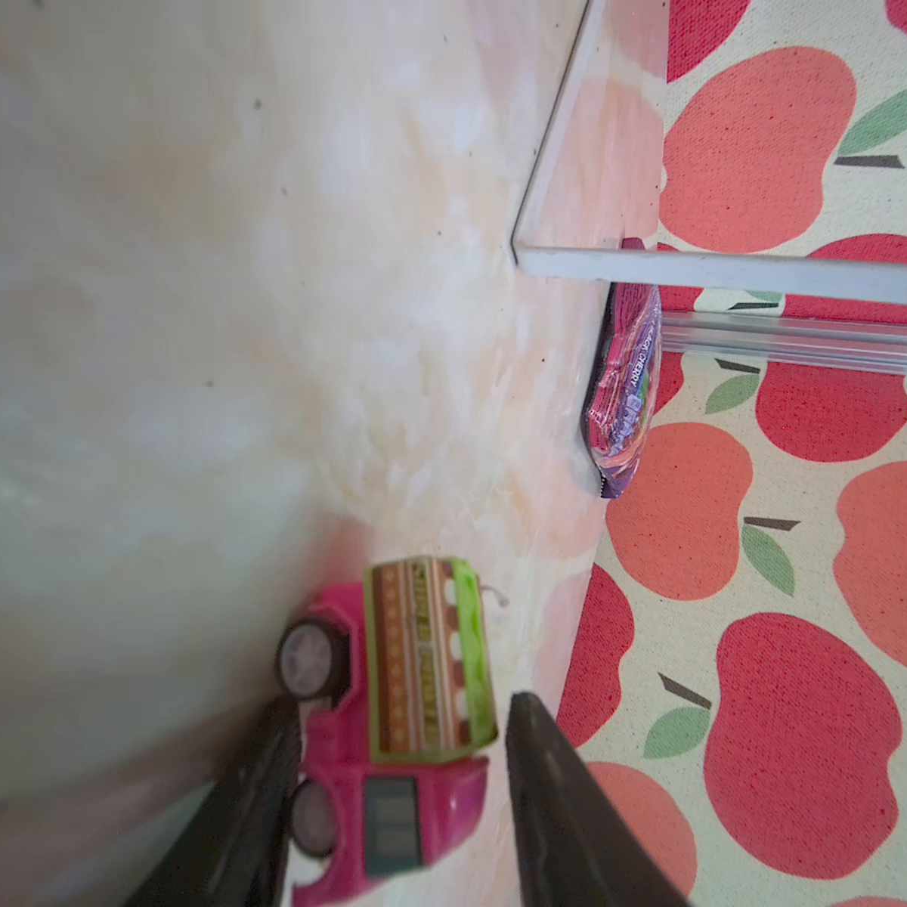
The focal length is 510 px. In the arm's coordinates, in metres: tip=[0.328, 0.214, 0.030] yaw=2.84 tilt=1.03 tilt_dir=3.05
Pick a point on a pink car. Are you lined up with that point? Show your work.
Pink car: pixel (388, 798)
Spot straight below the gripper: (396, 720)
Gap right in the image ~ -0.015 m
Gap up in the image ~ 0.004 m
Image right, in the arm's axes = (cos(yaw), sin(yaw)) = (cos(2.84), sin(2.84)) = (-0.955, 0.297)
Image up, in the arm's axes = (-sin(yaw), cos(yaw)) = (-0.297, -0.955)
Move = gap right * image right + gap up * image up = -0.015 * (-0.955, 0.297) + 0.004 * (-0.297, -0.955) = (0.013, -0.008) m
New position = tip + move = (0.328, 0.214) + (0.013, -0.008) = (0.341, 0.206) m
Length of the move = sqrt(0.013**2 + (-0.008)**2) = 0.015 m
Lined up (within 0.02 m)? 0.015 < 0.02, so yes
